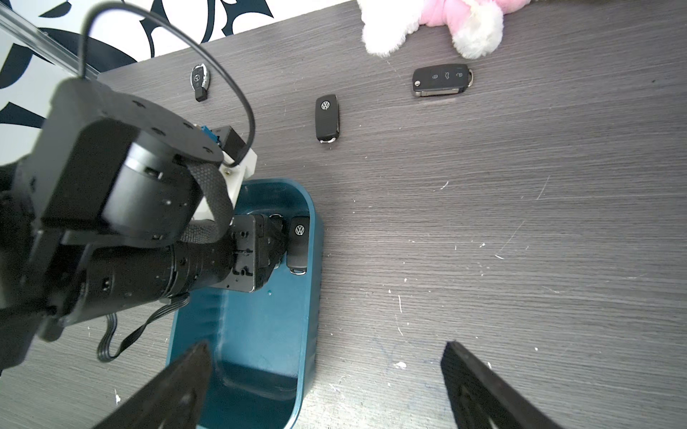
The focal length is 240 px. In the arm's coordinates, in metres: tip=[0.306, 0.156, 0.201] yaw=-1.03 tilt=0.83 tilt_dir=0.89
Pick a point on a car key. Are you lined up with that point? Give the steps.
Car key: at (442, 79)
Spot straight below the gripper: (394, 316)
Offset right in the image ~ 0.078 m
Offset up in the image ~ 0.261 m
Image right, in the arm's axes = (cos(yaw), sin(yaw)) = (cos(-1.03), sin(-1.03)) = (0.515, -0.857)
Image up, in the arm's axes = (-sin(yaw), cos(yaw)) = (0.857, 0.515)
Move = offset right * image right + offset up * image up = 0.078 * (0.515, -0.857) + 0.261 * (0.857, 0.515) = (0.264, 0.068) m
Goal = tip + move = (0.306, 0.156) + (0.264, 0.068) = (0.570, 0.224) m
Distance to move = sqrt(0.264**2 + 0.068**2) = 0.273 m
Lined up (within 0.02 m)? 0.273 >= 0.02, so no
